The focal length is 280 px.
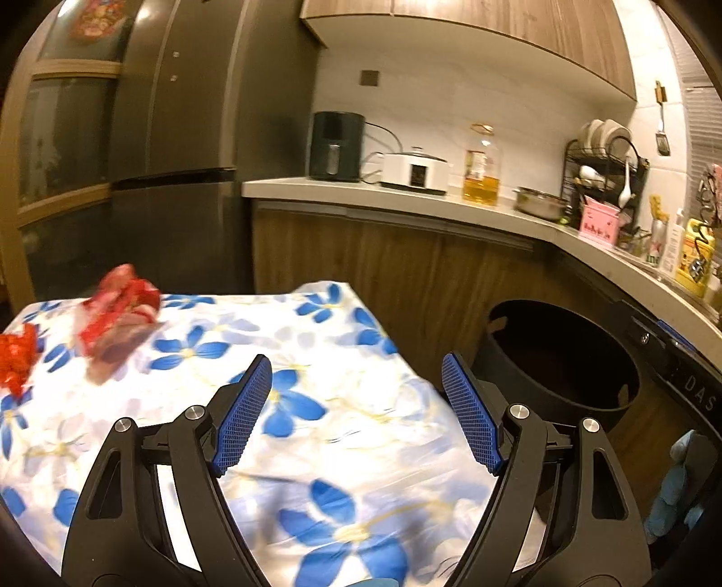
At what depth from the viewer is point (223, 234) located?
2.485 ft

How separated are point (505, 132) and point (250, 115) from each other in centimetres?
113.6

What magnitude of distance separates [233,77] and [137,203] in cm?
59.4

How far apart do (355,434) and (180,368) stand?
0.653 ft

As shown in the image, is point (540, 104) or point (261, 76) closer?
point (261, 76)

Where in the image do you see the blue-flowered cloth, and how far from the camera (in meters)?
(316, 434), 0.212 meters

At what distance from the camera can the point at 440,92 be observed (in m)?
1.03

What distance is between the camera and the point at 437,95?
41.09 inches

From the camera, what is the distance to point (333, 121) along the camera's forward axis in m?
0.98

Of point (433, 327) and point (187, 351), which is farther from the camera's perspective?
point (433, 327)

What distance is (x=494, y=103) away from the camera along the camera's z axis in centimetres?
99.6

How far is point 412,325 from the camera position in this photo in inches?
35.52

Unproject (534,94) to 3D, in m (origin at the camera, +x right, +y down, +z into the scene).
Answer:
(0.894, -0.975, 0.911)

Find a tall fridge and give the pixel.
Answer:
[181,149]

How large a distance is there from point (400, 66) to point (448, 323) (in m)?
1.21

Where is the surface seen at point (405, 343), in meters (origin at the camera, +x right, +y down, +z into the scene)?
(0.166, 0.196, 0.937)

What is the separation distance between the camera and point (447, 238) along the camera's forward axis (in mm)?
772

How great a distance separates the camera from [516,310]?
1.144ft

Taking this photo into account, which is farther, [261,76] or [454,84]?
[454,84]
